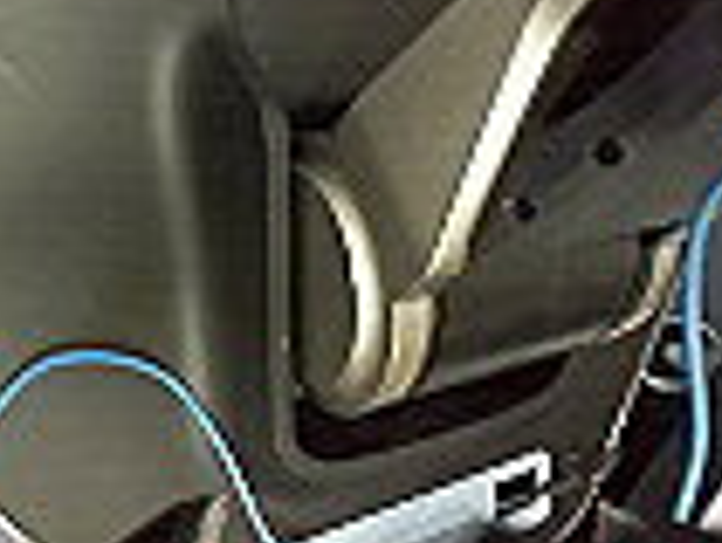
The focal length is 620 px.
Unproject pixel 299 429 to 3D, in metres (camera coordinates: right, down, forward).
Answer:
(-0.032, 0.081, 0.313)

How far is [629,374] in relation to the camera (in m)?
0.48

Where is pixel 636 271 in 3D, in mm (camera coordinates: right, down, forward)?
(126, 0, 302)

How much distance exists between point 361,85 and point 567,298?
0.16 metres

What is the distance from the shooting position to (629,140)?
21.0cm

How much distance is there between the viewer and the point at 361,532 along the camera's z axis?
0.36 meters

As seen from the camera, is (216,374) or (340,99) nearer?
(216,374)

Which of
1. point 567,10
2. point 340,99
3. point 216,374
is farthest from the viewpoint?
point 340,99

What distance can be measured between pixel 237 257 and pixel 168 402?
78mm

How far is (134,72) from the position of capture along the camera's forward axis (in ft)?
0.83

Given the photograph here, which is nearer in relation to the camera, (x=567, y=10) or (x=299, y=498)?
(x=567, y=10)

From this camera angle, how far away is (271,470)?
0.32 m

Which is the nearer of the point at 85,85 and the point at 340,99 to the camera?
the point at 85,85

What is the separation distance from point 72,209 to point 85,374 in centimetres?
7.2

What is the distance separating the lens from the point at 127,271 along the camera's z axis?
0.26 meters

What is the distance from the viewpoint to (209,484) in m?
0.30

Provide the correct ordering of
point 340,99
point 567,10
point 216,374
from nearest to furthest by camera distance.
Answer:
point 567,10, point 216,374, point 340,99

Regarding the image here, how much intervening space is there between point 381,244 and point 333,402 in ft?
0.25

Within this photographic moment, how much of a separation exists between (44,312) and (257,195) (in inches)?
4.06

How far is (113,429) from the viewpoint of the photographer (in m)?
0.27

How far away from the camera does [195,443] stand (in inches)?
11.50

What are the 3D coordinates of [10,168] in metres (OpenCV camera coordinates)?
(-0.140, -0.041, 0.232)

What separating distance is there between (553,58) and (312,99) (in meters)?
0.15
